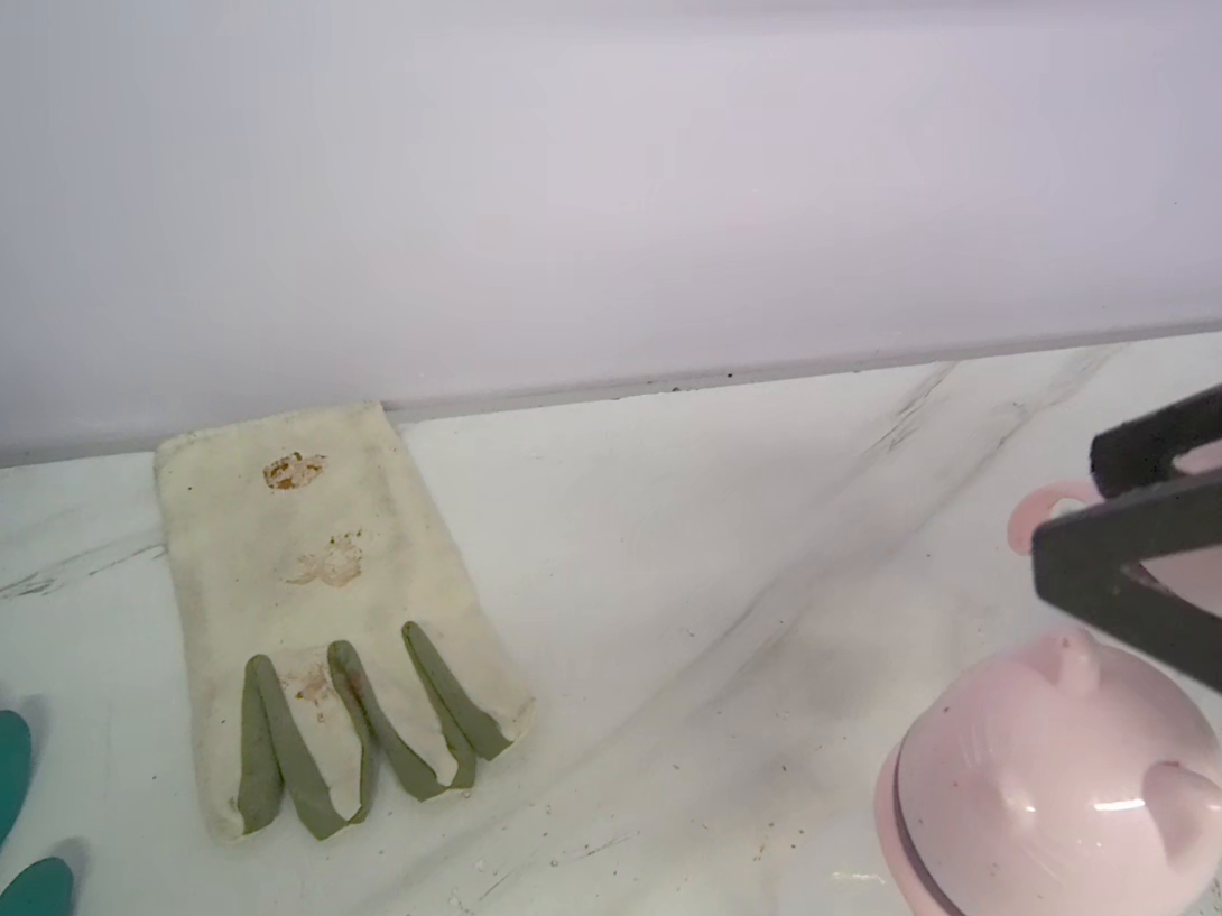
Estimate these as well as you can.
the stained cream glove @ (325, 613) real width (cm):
14.0
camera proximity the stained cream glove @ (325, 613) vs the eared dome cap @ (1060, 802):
eared dome cap
